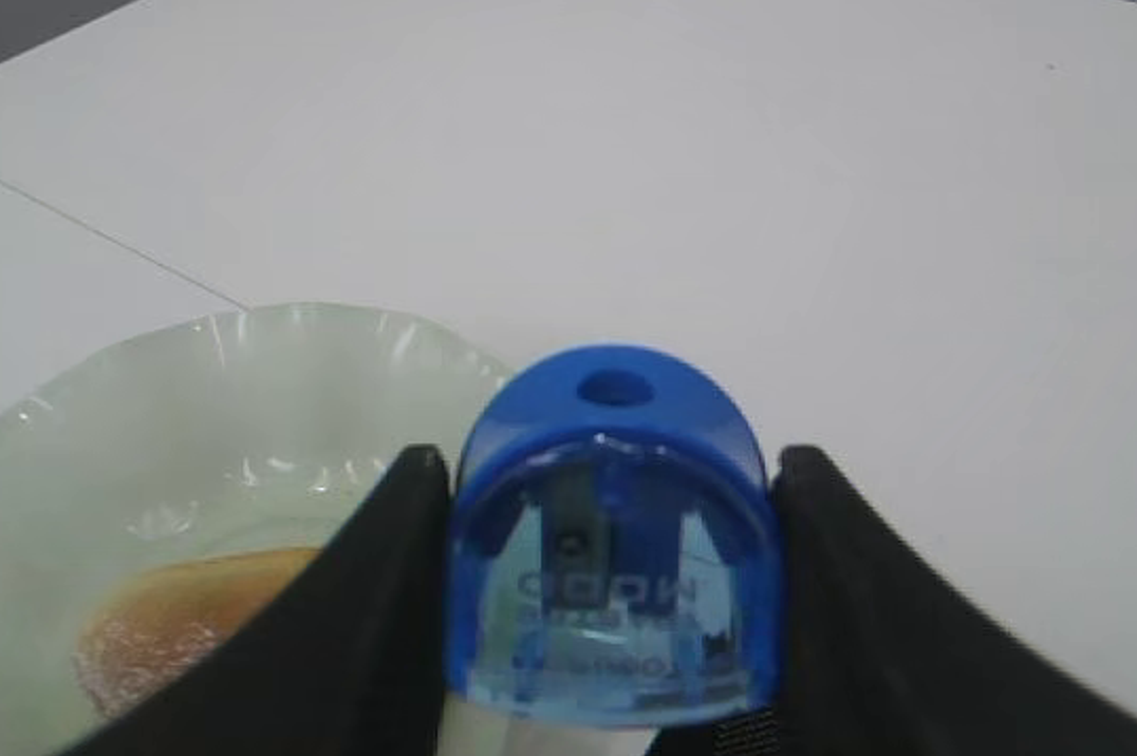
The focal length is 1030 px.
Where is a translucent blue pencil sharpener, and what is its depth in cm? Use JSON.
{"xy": [613, 598], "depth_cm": 10.6}
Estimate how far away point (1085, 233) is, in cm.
54.8
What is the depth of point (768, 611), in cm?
10.5
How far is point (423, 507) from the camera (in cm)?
10.0
